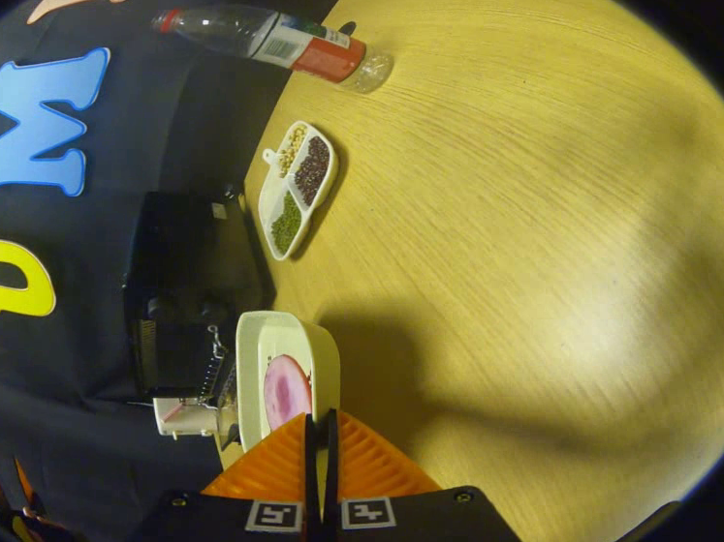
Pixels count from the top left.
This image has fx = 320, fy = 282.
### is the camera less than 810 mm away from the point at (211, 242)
yes

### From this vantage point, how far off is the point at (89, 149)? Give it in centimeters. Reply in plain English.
The camera sees the point at (89, 149) at a depth of 35.0 cm.

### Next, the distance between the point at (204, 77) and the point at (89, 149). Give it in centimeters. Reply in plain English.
In the real scene, the point at (204, 77) and the point at (89, 149) are separated by 25.5 cm, point to point.

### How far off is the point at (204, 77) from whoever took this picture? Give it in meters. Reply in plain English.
The camera sees the point at (204, 77) at a depth of 0.368 m.

